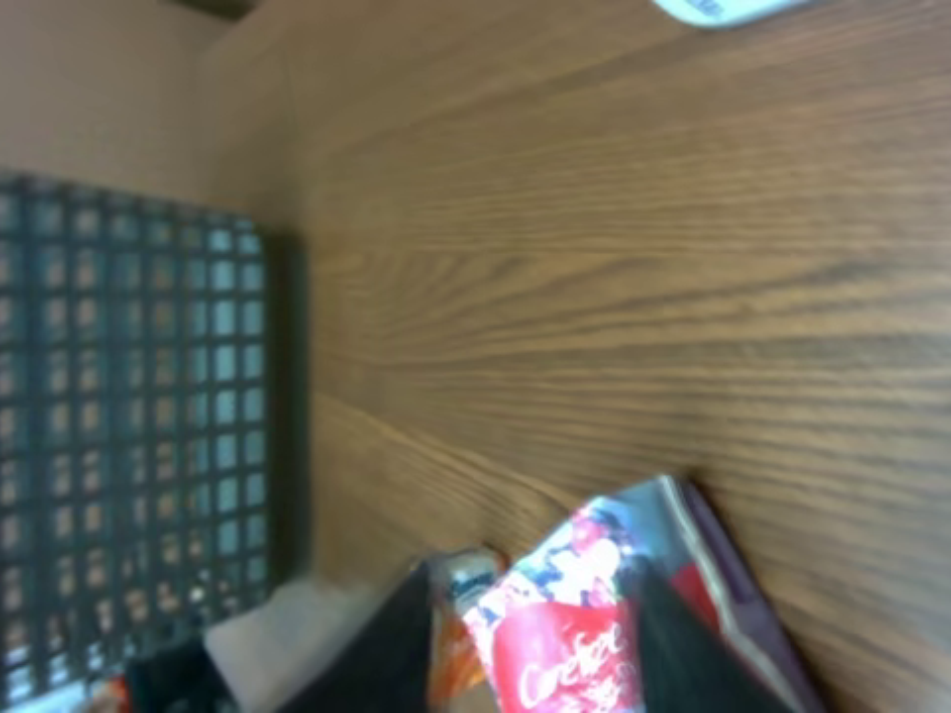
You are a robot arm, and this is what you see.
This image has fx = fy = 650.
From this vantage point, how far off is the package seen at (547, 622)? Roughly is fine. 25 centimetres
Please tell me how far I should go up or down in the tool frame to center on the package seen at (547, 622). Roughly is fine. 13 centimetres down
